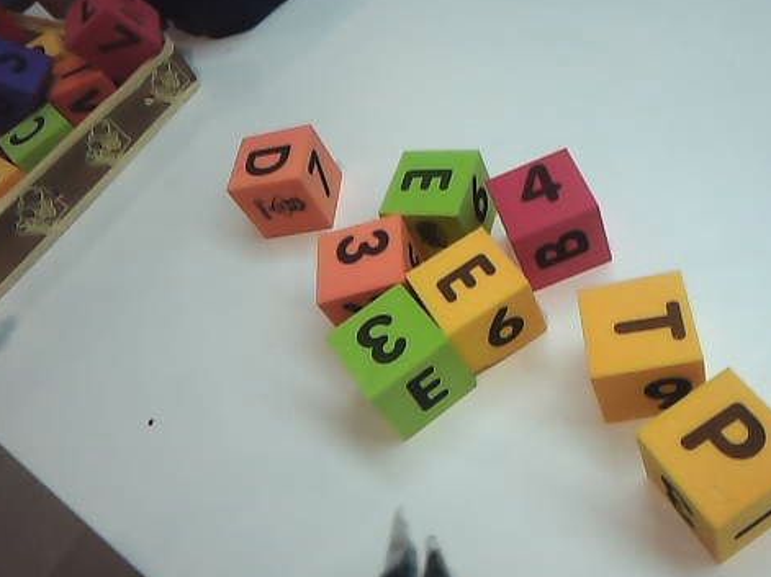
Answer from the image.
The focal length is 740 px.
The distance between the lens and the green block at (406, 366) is 365 mm.
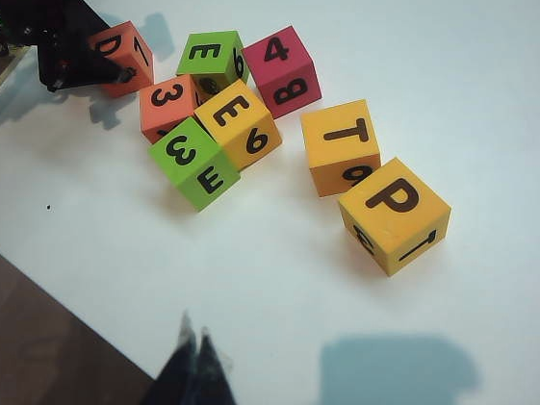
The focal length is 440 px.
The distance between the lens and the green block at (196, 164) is 352 mm.
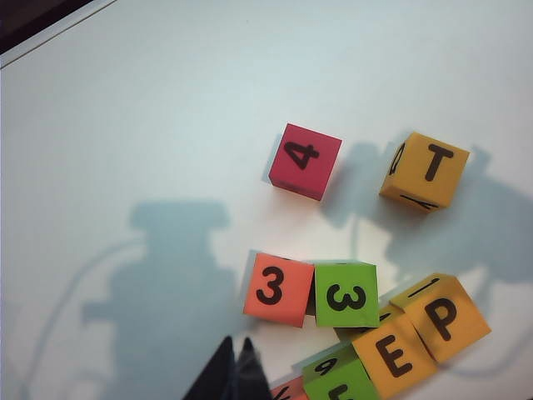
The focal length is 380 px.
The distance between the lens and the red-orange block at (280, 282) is 316 mm.
